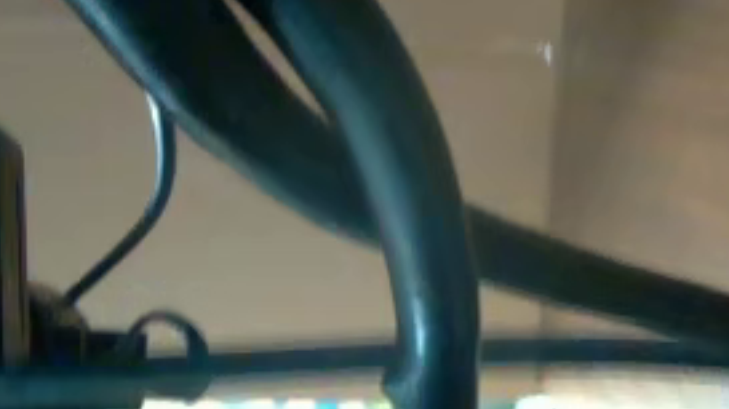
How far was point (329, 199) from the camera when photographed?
8.1 centimetres

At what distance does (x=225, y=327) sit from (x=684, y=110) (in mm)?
543

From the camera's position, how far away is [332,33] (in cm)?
7.3

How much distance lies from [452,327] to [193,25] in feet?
0.115

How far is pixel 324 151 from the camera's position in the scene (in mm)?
80

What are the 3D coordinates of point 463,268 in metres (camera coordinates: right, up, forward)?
(0.009, -0.006, 0.080)

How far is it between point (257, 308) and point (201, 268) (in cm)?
7.4

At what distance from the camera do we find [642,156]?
70.5 cm

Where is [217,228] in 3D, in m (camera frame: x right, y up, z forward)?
(-0.155, -0.027, 0.935)

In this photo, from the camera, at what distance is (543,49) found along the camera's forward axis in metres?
0.924

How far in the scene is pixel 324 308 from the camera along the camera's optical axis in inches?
37.76

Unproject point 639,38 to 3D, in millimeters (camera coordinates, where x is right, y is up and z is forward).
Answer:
(230, 138, 718)

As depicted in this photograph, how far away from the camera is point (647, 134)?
70.0cm

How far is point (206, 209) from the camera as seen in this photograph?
0.931 metres

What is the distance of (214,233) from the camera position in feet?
3.070
